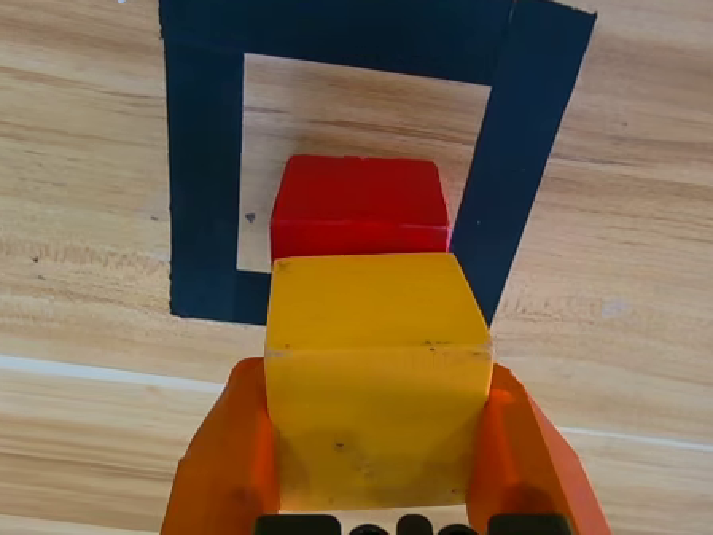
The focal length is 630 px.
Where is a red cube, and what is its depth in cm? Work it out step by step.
Position in the image: (341, 204)
Opposite edges: (275, 209), (443, 199)
Size in the image = sqrt((443 - 275)**2 + (209 - 199)**2) = 168 px
True size ~ 3.9 cm
Depth = focal length * true size / size in the image = 630 * 3.9 / 168 = 14.6 cm
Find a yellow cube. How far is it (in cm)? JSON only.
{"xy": [377, 338], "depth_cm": 11.3}
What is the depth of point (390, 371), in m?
0.114
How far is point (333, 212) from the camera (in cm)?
13.6
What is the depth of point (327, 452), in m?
0.125
